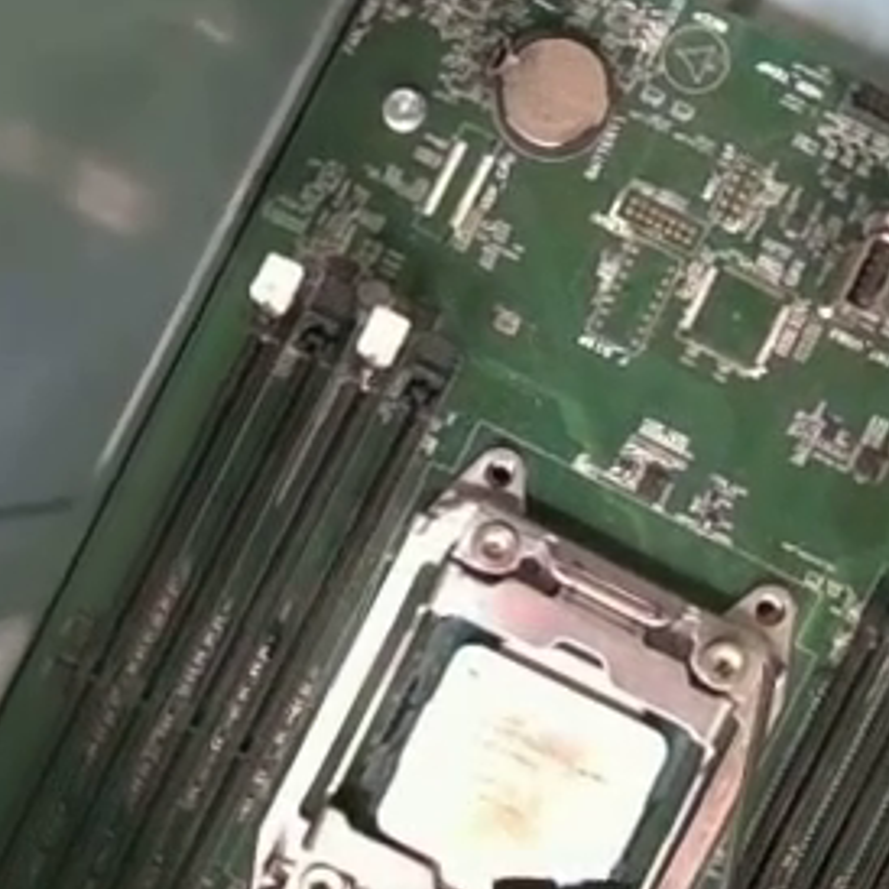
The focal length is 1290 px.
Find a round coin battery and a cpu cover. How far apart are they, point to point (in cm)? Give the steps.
Round coin battery: at (556, 92), depth ~ 23.4 cm
Cpu cover: at (715, 676), depth ~ 23.1 cm
Difference across the image ~ 10.9 cm
Depth difference = 23.4 - 23.1 = 0.3 cm
Total distance = sqrt(difference across the image**2 + depth difference**2) = sqrt(10.9**2 + 0.3**2) = 10.9 cm
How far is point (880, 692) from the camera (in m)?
0.238
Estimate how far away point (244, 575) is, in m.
0.238
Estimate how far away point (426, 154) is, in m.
0.240
